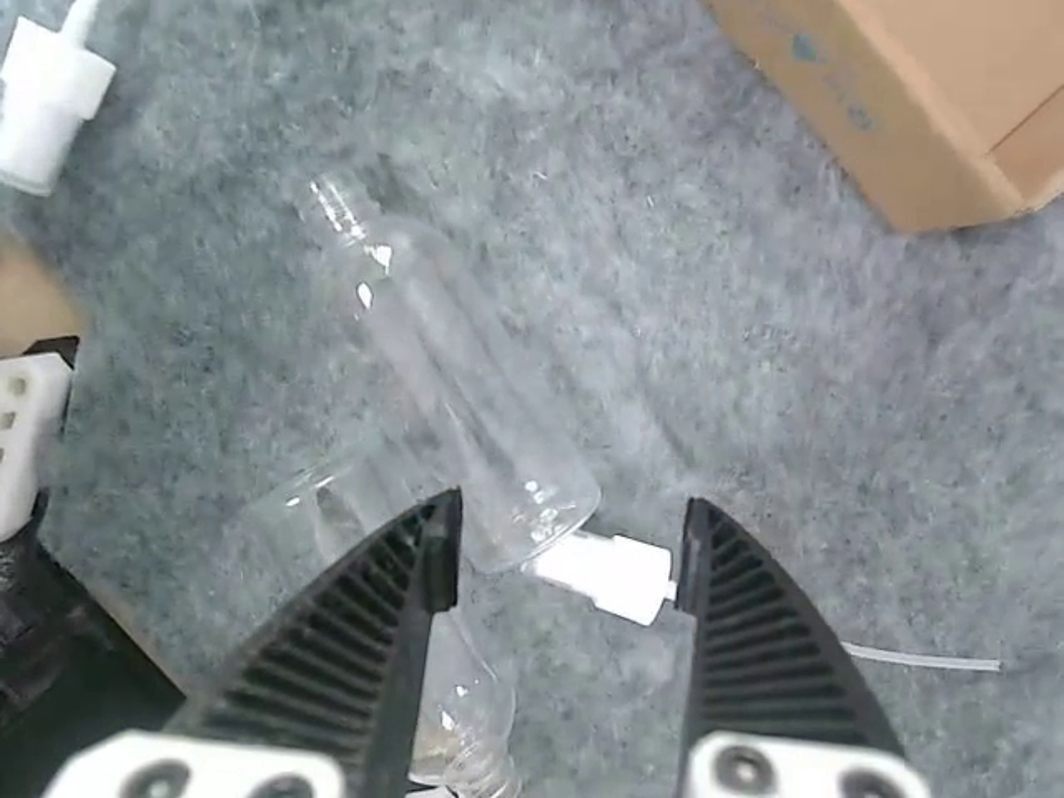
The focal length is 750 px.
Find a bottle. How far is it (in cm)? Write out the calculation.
Pixel: (393, 275)
Edge pixels: (336, 177), (547, 546)
Span in the image = sqrt((547 - 336)^2 + (546 - 177)^2) = 425 px
Physical span: about 12.6 cm
Depth = focal length * physical span / span in the image = 750 * 12.6 / 425 = 22.2 cm
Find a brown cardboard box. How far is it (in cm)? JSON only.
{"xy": [933, 95], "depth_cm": 17.4}
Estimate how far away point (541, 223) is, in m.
0.224
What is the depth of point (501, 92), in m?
0.220
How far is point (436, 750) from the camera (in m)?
0.233
